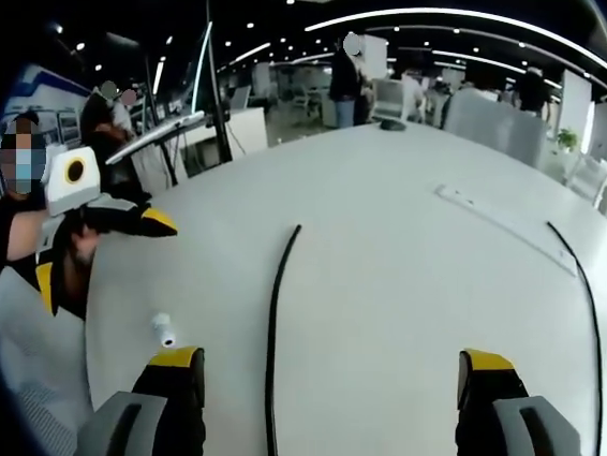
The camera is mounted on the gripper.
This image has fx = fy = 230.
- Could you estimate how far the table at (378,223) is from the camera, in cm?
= 29
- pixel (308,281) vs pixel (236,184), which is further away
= pixel (236,184)
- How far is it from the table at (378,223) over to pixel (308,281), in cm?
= 13
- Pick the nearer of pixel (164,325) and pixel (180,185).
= pixel (164,325)
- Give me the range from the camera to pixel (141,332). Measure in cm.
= 18
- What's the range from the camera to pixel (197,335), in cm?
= 18
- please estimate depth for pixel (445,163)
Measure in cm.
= 46
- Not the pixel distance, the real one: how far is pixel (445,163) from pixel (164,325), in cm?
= 61
